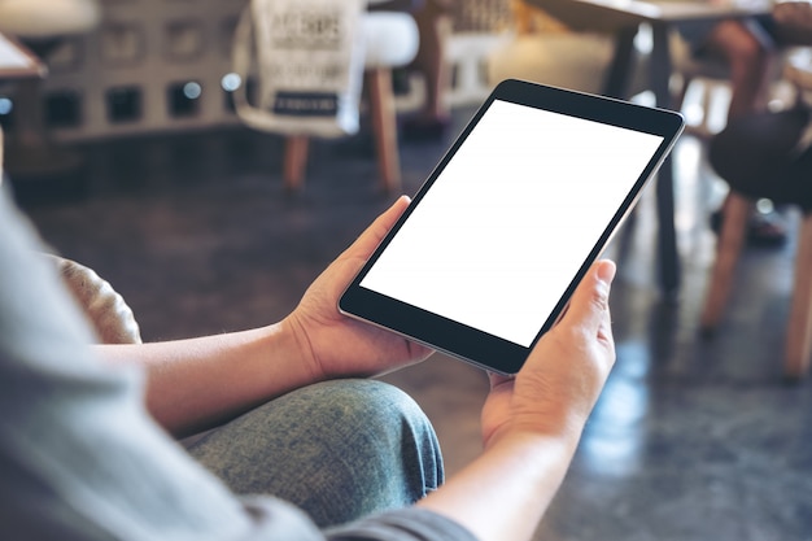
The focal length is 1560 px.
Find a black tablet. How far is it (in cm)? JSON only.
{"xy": [510, 221], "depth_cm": 88.6}
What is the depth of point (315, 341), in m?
0.89
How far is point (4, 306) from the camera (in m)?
0.55
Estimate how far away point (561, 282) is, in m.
0.85
